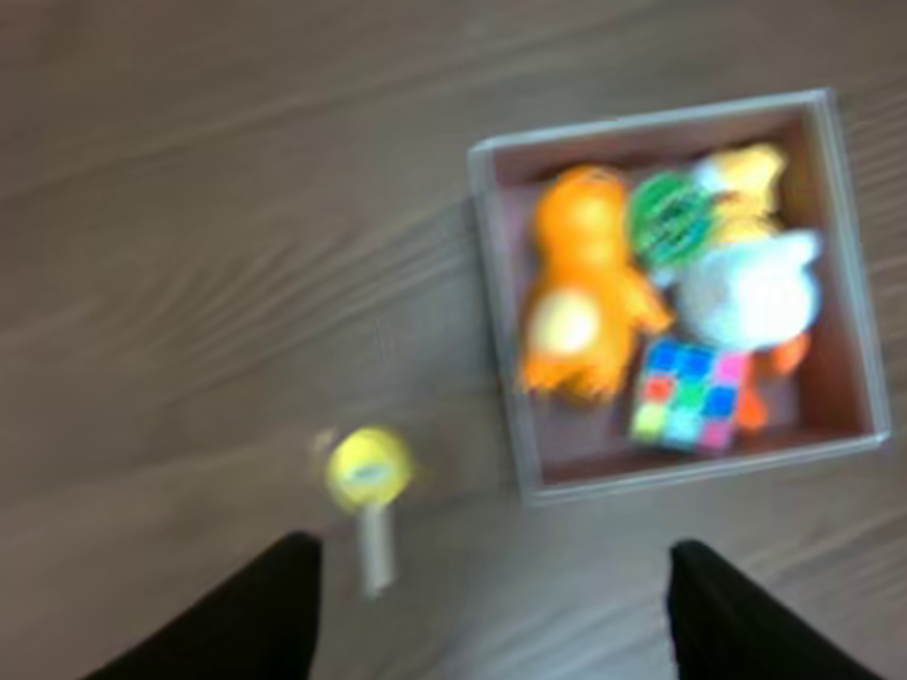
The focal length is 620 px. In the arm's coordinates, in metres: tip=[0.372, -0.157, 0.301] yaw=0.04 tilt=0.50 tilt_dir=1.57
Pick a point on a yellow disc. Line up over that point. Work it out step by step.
Yellow disc: at (372, 463)
Going straight down, the gripper lands at: (486, 412)
Offset right in the image ~ -0.074 m
Offset up in the image ~ -0.032 m
Image right, in the arm's axes = (cos(yaw), sin(yaw)) = (cos(0.04), sin(0.04)) = (0.999, 0.040)
Image up, in the arm's axes = (-sin(yaw), cos(yaw)) = (-0.040, 0.999)
Move = offset right * image right + offset up * image up = -0.074 * (0.999, 0.040) + (-0.032) * (-0.040, 0.999) = (-0.073, -0.035) m
New position = tip + move = (0.372, -0.157) + (-0.073, -0.035) = (0.299, -0.192) m
Distance to move = sqrt((-0.073)**2 + (-0.035)**2) = 0.081 m
Lined up to begin with (within 0.02 m)? 0.081 >= 0.02, so no
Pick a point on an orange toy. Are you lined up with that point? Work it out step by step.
Orange toy: at (595, 302)
Going straight down, the gripper lands at: (486, 412)
Offset right in the image ~ 0.061 m
Offset up in the image ~ 0.068 m
Image right, in the arm's axes = (cos(yaw), sin(yaw)) = (cos(0.04), sin(0.04)) = (0.999, 0.040)
Image up, in the arm's axes = (-sin(yaw), cos(yaw)) = (-0.040, 0.999)
Move = offset right * image right + offset up * image up = 0.061 * (0.999, 0.040) + 0.068 * (-0.040, 0.999) = (0.058, 0.070) m
New position = tip + move = (0.372, -0.157) + (0.058, 0.070) = (0.430, -0.087) m
Distance to move = sqrt(0.058**2 + 0.070**2) = 0.091 m
Lined up (within 0.02 m)? 0.091 >= 0.02, so no
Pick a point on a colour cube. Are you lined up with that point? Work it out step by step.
Colour cube: at (692, 375)
Going straight down, the gripper lands at: (486, 412)
Offset right in the image ~ 0.118 m
Offset up in the image ~ 0.026 m
Image right, in the arm's axes = (cos(yaw), sin(yaw)) = (cos(0.04), sin(0.04)) = (0.999, 0.040)
Image up, in the arm's axes = (-sin(yaw), cos(yaw)) = (-0.040, 0.999)
Move = offset right * image right + offset up * image up = 0.118 * (0.999, 0.040) + 0.026 * (-0.040, 0.999) = (0.117, 0.031) m
New position = tip + move = (0.372, -0.157) + (0.117, 0.031) = (0.489, -0.126) m
Distance to move = sqrt(0.117**2 + 0.031**2) = 0.121 m
Lined up (within 0.02 m)? 0.121 >= 0.02, so no
